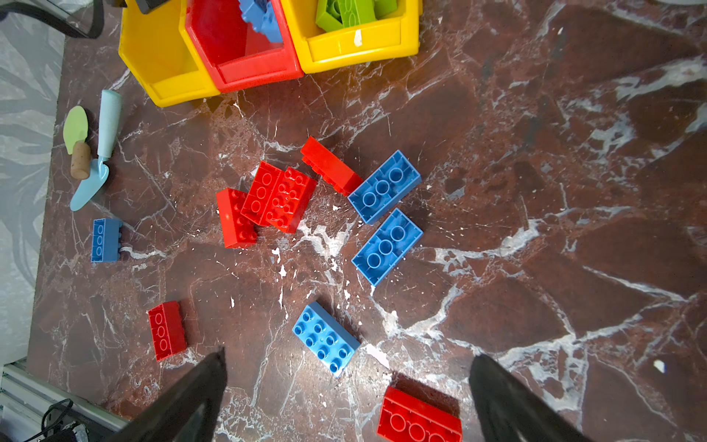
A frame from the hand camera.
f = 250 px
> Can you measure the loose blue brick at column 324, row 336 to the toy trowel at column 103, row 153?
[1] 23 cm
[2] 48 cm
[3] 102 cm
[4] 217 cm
2
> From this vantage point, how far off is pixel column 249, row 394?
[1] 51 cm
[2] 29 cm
2
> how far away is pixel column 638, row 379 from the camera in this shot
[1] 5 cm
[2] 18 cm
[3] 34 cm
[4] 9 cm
2
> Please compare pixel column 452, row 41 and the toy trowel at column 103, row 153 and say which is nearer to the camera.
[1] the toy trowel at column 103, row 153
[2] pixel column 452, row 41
2
